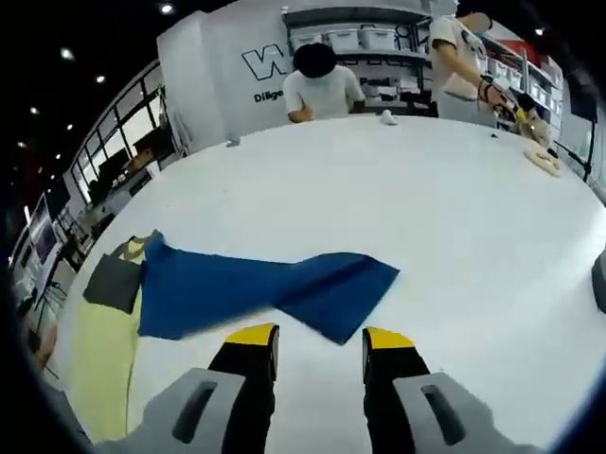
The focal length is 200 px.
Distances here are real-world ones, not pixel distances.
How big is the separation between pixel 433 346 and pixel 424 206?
0.188 metres

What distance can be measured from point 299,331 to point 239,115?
2699mm

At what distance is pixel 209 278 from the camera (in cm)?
21.3

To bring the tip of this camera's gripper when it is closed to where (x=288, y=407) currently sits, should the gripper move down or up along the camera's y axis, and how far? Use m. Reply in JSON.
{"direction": "down", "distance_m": 0.071}

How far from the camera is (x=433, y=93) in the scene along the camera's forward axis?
27.92 inches

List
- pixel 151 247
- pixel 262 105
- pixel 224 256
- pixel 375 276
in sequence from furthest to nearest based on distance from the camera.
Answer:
pixel 262 105, pixel 151 247, pixel 224 256, pixel 375 276

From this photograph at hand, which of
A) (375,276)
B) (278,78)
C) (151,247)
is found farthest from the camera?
(278,78)

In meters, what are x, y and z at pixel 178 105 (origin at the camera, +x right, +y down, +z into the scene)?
(-1.687, -1.654, 1.655)

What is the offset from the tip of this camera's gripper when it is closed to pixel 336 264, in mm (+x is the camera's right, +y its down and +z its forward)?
(10, -31, 59)

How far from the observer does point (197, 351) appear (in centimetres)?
15.0

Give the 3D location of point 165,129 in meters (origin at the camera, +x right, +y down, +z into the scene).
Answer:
(-1.827, -1.341, 1.683)

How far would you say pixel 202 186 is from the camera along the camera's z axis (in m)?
0.454

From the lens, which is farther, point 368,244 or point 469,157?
point 469,157

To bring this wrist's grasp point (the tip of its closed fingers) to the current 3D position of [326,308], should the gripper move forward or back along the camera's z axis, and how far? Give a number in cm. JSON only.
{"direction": "forward", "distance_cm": 3.9}

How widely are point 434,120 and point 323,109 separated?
0.596 meters

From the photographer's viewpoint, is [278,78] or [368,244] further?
[278,78]

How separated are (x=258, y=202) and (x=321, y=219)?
0.124 m

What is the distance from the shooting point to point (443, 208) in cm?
23.5

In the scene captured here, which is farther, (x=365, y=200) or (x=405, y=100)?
(x=405, y=100)

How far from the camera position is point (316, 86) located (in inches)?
33.34

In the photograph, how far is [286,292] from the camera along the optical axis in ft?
0.594

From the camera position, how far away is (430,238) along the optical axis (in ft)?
0.665

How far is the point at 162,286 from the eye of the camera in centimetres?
21.3

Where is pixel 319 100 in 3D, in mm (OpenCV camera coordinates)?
(31, -750, 910)

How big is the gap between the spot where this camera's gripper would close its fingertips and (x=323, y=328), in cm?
3.3

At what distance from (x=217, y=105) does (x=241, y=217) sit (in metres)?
2.390

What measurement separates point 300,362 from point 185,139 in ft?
9.353
